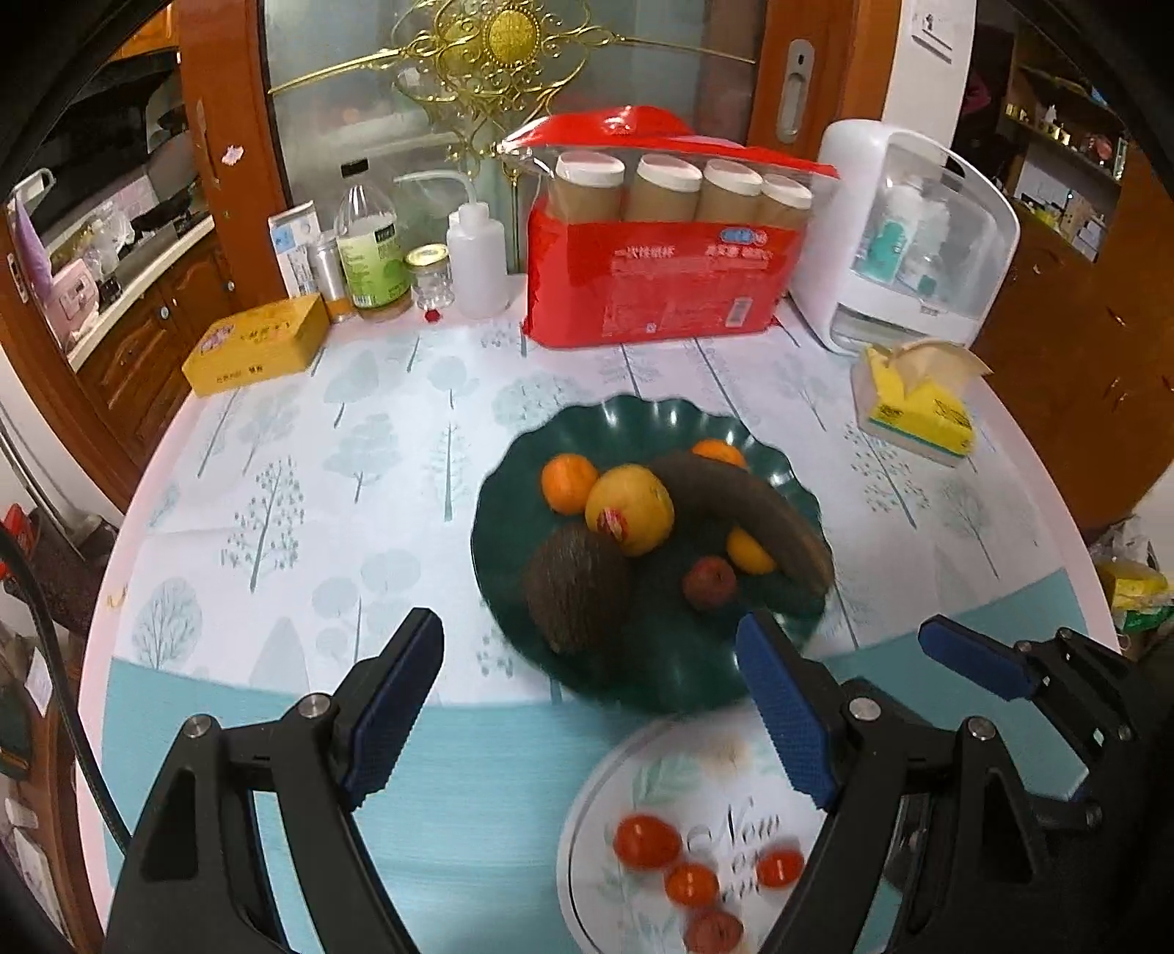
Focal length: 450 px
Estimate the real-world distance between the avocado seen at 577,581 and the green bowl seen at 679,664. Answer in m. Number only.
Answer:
0.086
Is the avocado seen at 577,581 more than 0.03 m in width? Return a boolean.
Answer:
True
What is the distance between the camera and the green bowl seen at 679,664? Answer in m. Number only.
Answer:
0.252
